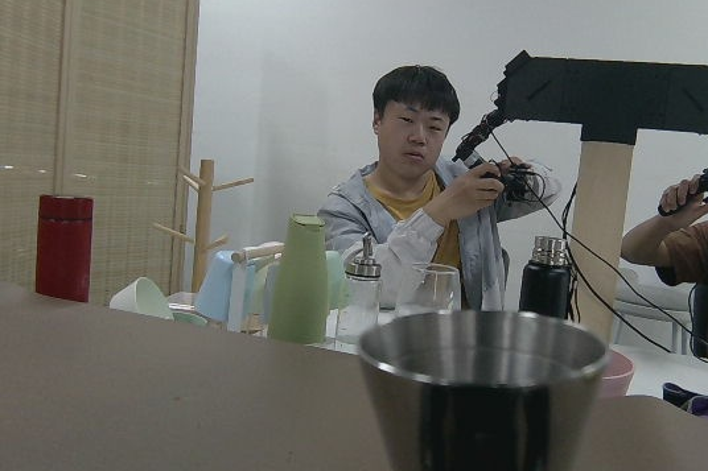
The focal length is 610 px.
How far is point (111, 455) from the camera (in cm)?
39.0
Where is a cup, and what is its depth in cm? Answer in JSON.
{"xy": [429, 286], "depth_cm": 70.3}
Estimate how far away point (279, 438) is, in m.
0.44
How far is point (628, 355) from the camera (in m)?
1.16
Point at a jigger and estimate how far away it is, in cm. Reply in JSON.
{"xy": [482, 396], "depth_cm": 17.6}
